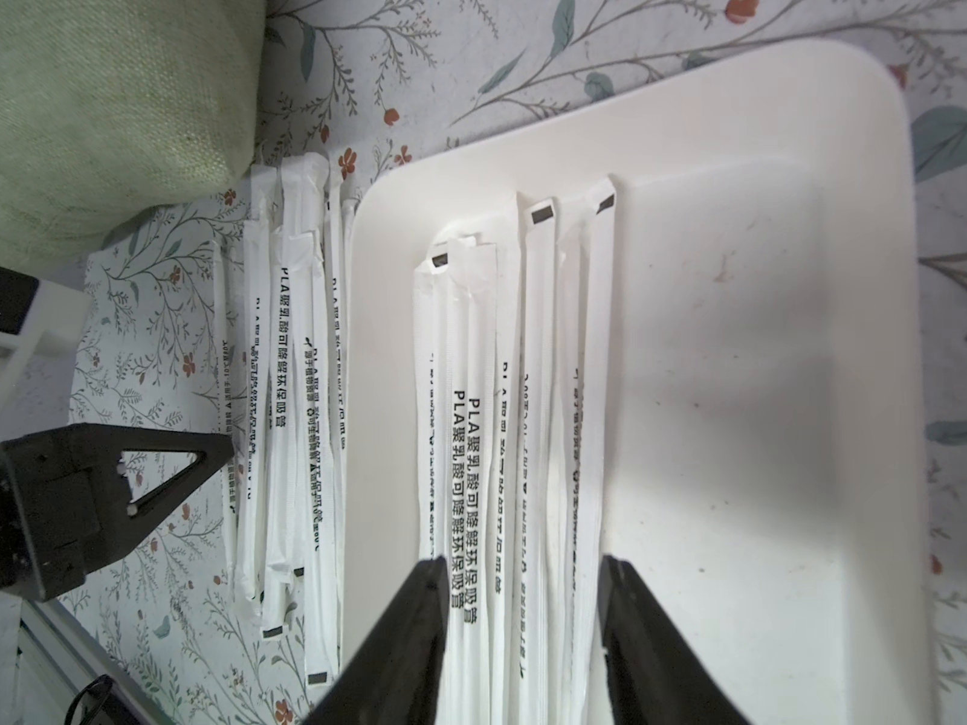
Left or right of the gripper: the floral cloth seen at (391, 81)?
left
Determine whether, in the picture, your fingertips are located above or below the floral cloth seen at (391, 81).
below
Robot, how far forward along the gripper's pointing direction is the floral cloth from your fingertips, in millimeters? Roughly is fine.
210
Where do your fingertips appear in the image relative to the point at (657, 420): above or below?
below
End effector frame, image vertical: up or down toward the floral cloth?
up
